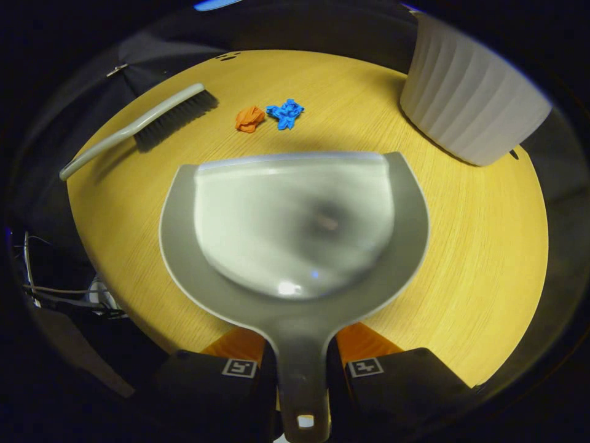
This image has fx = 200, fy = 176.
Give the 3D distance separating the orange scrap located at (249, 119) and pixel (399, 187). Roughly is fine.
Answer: Just about 17 centimeters.
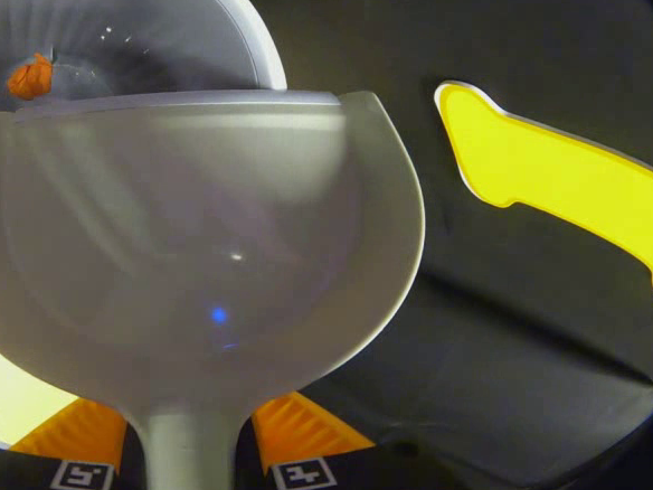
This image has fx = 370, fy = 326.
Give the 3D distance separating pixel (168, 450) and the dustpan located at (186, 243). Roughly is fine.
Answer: Just about 10 centimeters.
